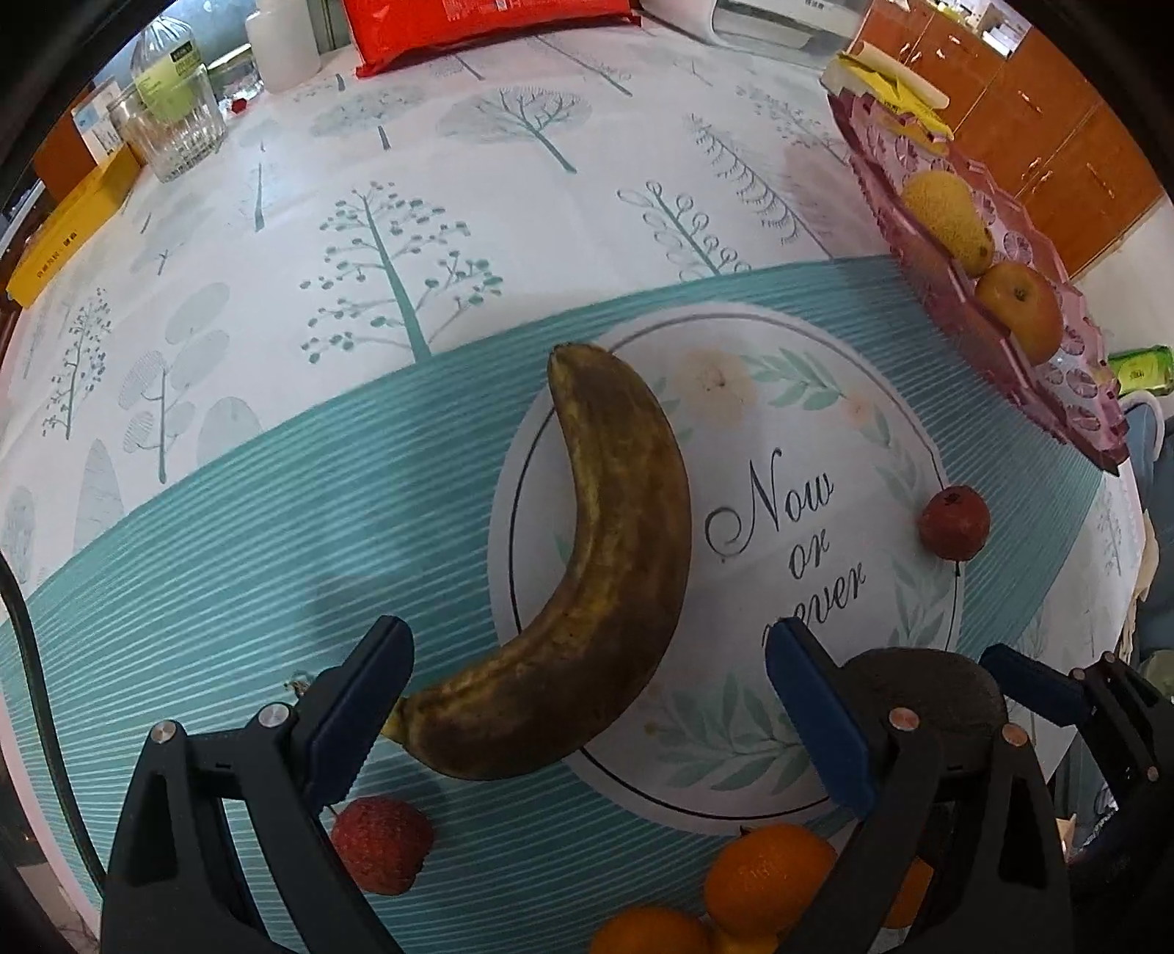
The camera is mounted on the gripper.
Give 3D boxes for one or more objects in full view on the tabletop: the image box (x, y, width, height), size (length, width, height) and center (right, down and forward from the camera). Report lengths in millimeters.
1. brown banana: [383, 343, 309, 436], [125, 58, 29], [-5, 26, 119] mm

